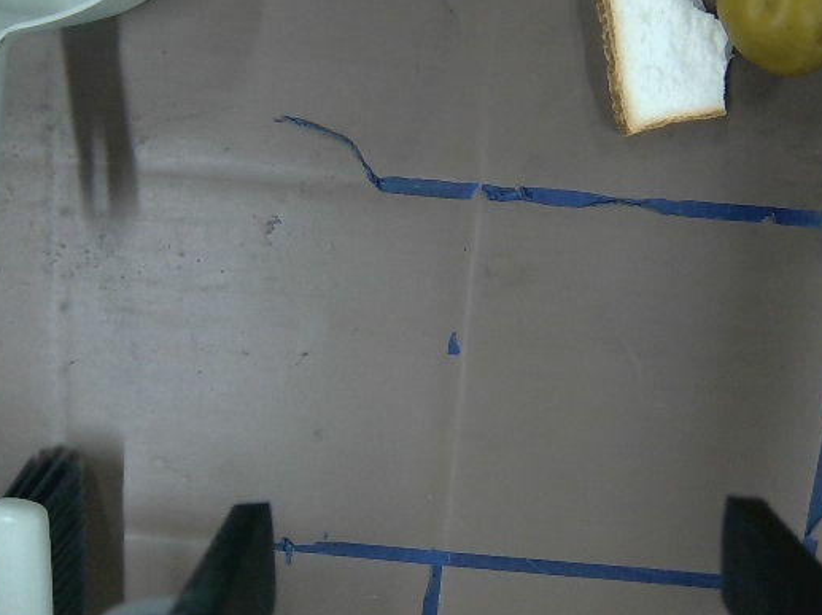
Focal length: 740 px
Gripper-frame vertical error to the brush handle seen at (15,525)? Down by 12.7 cm.
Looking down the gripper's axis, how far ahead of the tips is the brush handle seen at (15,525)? ~24.6 cm.
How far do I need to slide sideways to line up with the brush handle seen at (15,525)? Left by 25.5 cm.
